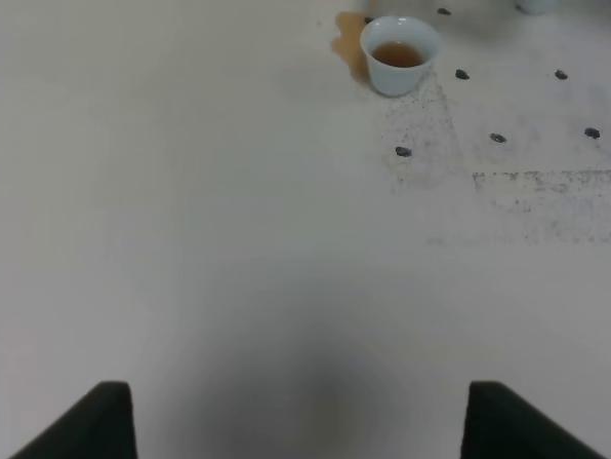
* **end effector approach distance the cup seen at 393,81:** 364 millimeters
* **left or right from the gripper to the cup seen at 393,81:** Right
